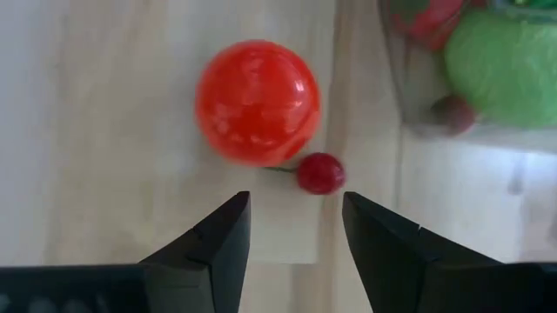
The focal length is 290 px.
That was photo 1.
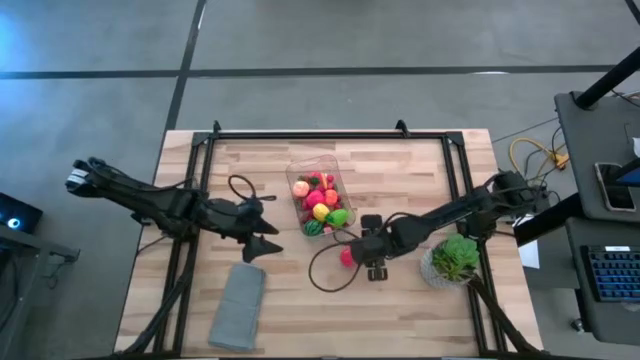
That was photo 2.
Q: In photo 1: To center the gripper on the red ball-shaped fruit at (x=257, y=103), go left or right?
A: left
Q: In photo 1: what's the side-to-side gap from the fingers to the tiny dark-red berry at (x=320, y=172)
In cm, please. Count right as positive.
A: +1
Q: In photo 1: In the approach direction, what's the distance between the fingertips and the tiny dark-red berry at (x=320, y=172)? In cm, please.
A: 3
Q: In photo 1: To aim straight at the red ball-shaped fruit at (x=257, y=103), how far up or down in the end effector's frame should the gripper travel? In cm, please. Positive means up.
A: +4
